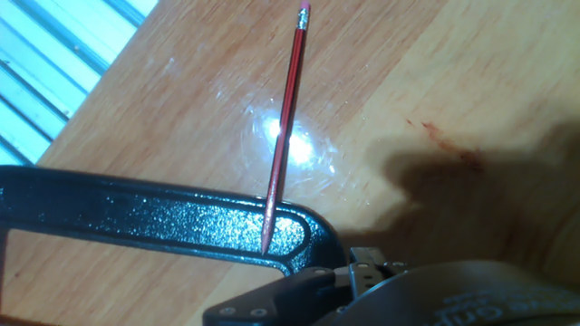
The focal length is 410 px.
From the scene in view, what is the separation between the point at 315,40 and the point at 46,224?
0.23 meters

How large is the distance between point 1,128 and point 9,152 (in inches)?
0.80

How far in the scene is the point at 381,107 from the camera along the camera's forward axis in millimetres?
290

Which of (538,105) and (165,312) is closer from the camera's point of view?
(538,105)

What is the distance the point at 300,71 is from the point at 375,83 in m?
0.05

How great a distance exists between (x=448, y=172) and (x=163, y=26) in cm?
23.0

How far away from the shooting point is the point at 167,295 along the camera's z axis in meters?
0.30

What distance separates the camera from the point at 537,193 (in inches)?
11.13

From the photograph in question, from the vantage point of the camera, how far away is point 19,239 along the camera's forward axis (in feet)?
1.03

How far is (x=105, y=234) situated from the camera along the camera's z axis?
29.6 centimetres

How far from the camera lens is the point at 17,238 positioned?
31.3 centimetres

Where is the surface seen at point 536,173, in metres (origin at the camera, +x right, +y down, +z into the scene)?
(0.165, 0.006, 0.282)

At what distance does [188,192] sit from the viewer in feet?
0.96

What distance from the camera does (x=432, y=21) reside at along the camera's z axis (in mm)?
286

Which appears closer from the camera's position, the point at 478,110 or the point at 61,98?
the point at 478,110

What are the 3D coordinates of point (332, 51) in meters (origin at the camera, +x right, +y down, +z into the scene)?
(0.026, -0.081, 0.292)

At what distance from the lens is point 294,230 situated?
0.29 metres

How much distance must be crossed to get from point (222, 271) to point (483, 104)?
0.22 meters

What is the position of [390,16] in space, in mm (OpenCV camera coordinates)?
(66, -104, 288)

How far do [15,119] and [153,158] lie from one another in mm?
114
